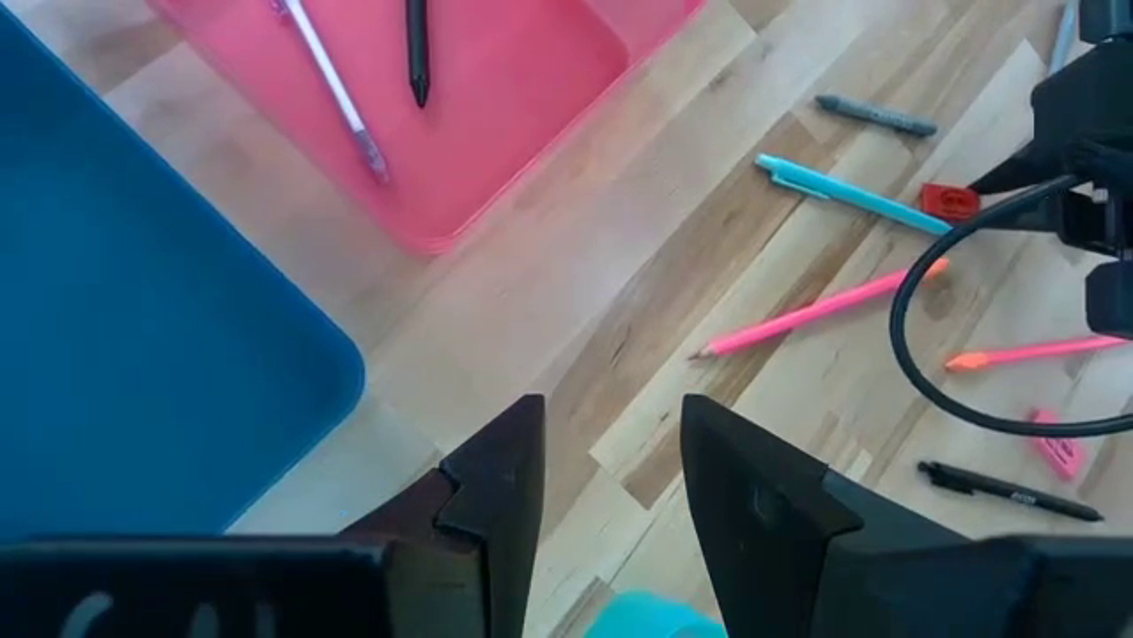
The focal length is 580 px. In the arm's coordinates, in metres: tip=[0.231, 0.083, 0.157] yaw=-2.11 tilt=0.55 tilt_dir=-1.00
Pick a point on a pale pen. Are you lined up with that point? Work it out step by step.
Pale pen: pixel (328, 80)
Spot straight below the gripper: (497, 413)
Gap right in the image: about -0.084 m
Gap up in the image: about 0.154 m
Image right, in the arm's axes = (cos(yaw), sin(yaw)) = (cos(-2.11), sin(-2.11)) = (-0.513, -0.858)
Image up, in the arm's axes = (-sin(yaw), cos(yaw)) = (0.858, -0.513)
Move = gap right * image right + gap up * image up = -0.084 * (-0.513, -0.858) + 0.154 * (0.858, -0.513) = (0.175, -0.007) m
New position = tip + move = (0.231, 0.083) + (0.175, -0.007) = (0.406, 0.076) m
Distance to move = sqrt(0.175^2 + (-0.007)^2) = 0.175 m
Lined up (within 0.02 m)? 0.175 >= 0.02, so no
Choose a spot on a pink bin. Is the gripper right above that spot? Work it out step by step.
Pink bin: pixel (514, 132)
Spot straight below the gripper: (497, 413)
Gap right in the image: about 0.006 m
Gap up in the image: about 0.142 m
Image right, in the arm's axes = (cos(yaw), sin(yaw)) = (cos(-2.11), sin(-2.11)) = (-0.513, -0.858)
Image up, in the arm's axes = (-sin(yaw), cos(yaw)) = (0.858, -0.513)
Move = gap right * image right + gap up * image up = 0.006 * (-0.513, -0.858) + 0.142 * (0.858, -0.513) = (0.119, -0.078) m
New position = tip + move = (0.231, 0.083) + (0.119, -0.078) = (0.350, 0.005) m
Distance to move = sqrt(0.119^2 + (-0.078)^2) = 0.142 m
Lined up (within 0.02 m)? 0.142 >= 0.02, so no
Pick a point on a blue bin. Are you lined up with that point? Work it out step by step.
Blue bin: pixel (144, 337)
Spot straight below the gripper: (497, 413)
Gap right in the image: about -0.152 m
Gap up in the image: about 0.032 m
Image right, in the arm's axes = (cos(yaw), sin(yaw)) = (cos(-2.11), sin(-2.11)) = (-0.513, -0.858)
Image up, in the arm's axes = (-sin(yaw), cos(yaw)) = (0.858, -0.513)
Move = gap right * image right + gap up * image up = -0.152 * (-0.513, -0.858) + 0.032 * (0.858, -0.513) = (0.105, 0.114) m
New position = tip + move = (0.231, 0.083) + (0.105, 0.114) = (0.336, 0.197) m
Distance to move = sqrt(0.105^2 + 0.114^2) = 0.155 m
Lined up (within 0.02 m)? 0.155 >= 0.02, so no
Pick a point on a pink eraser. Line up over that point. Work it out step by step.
Pink eraser: pixel (1054, 445)
Spot straight below the gripper: (497, 413)
Gap right in the image: about 0.357 m
Gap up in the image: about -0.023 m
Image right, in the arm's axes = (cos(yaw), sin(yaw)) = (cos(-2.11), sin(-2.11)) = (-0.513, -0.858)
Image up, in the arm's axes = (-sin(yaw), cos(yaw)) = (0.858, -0.513)
Move = gap right * image right + gap up * image up = 0.357 * (-0.513, -0.858) + (-0.023) * (0.858, -0.513) = (-0.203, -0.295) m
New position = tip + move = (0.231, 0.083) + (-0.203, -0.295) = (0.028, -0.212) m
Distance to move = sqrt((-0.203)^2 + (-0.295)^2) = 0.358 m
Lined up already (within 0.02 m)? 0.358 >= 0.02, so no
